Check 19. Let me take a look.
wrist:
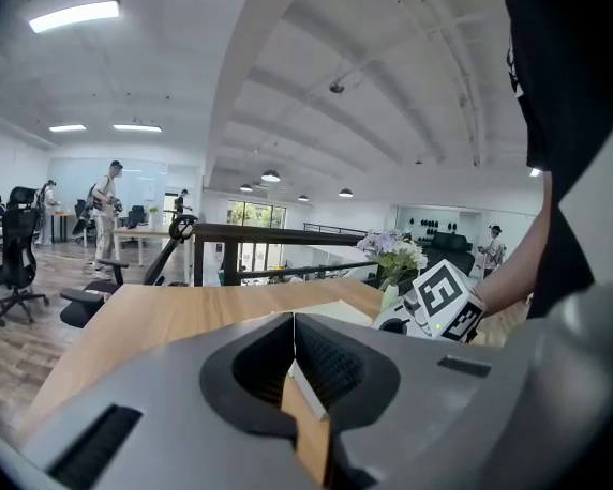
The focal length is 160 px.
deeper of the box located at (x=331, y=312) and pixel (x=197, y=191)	pixel (x=197, y=191)
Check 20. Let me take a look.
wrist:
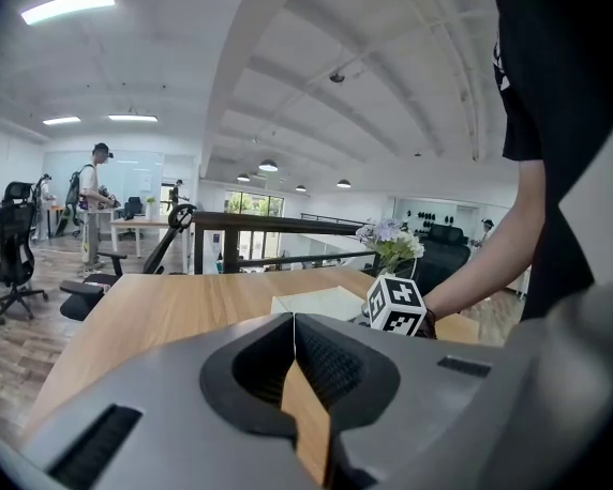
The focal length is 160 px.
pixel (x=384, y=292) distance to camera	0.23 metres
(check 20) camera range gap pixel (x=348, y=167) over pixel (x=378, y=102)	3.66 metres
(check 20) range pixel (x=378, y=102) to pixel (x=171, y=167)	5.64 metres
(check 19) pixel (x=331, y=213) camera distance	7.18 metres
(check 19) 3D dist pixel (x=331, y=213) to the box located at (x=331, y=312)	6.99 metres
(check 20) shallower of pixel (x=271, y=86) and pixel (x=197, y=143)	pixel (x=271, y=86)
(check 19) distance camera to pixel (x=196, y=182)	3.90 metres
